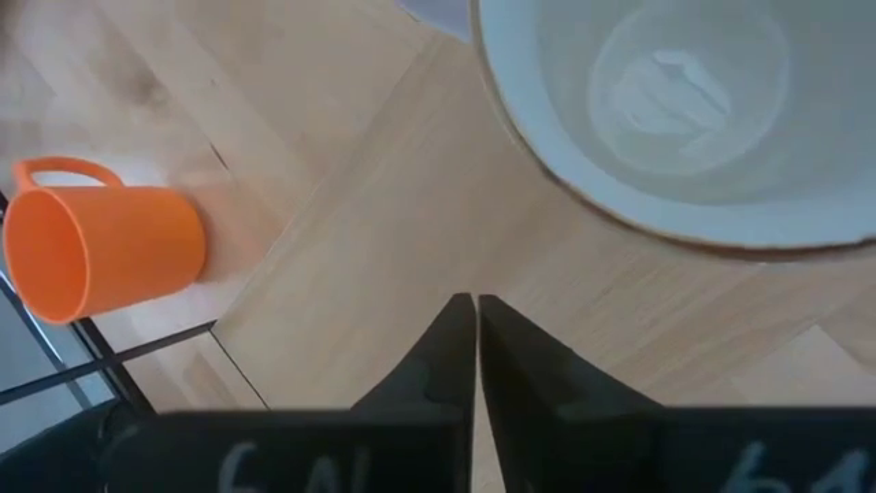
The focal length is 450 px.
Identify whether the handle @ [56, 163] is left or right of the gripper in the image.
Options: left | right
left

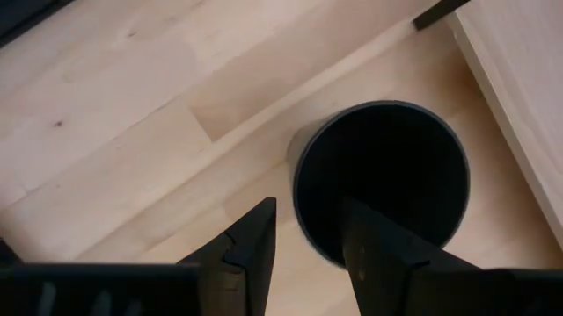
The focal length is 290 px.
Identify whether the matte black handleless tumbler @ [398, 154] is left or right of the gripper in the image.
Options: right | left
right

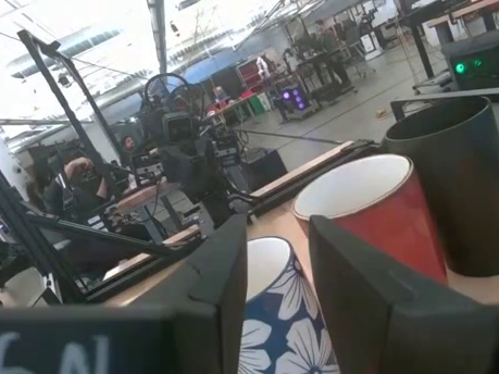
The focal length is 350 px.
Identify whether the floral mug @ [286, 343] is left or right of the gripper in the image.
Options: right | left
right

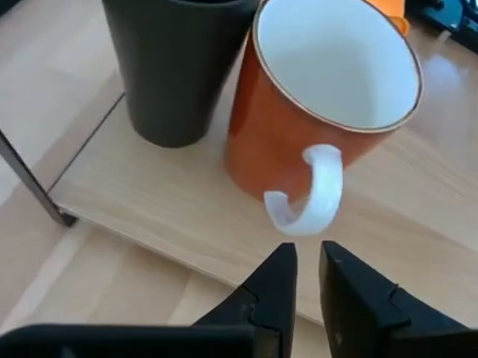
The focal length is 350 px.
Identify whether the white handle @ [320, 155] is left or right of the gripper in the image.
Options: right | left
right

